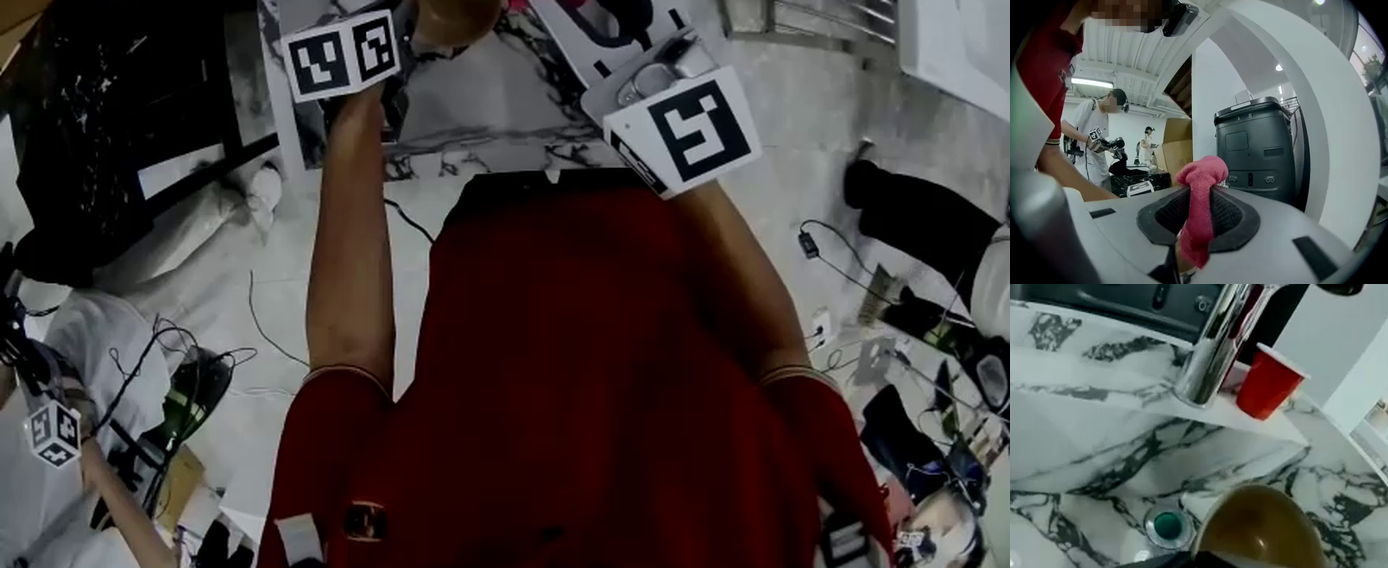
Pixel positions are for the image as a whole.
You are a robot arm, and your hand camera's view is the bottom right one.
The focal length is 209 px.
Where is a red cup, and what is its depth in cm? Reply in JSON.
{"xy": [1270, 386], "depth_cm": 22.3}
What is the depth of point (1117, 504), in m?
0.241
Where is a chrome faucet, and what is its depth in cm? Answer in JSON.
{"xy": [1235, 305], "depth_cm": 15.4}
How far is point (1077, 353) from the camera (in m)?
0.189
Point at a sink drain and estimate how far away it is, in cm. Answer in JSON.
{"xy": [1167, 528], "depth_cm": 24.7}
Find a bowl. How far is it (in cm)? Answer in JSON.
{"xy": [1264, 525], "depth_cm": 15.1}
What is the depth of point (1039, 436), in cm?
15.8
